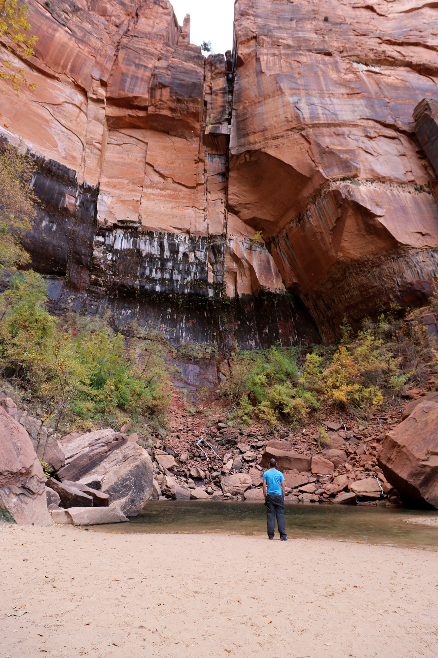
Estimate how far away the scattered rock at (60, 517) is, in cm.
562.9
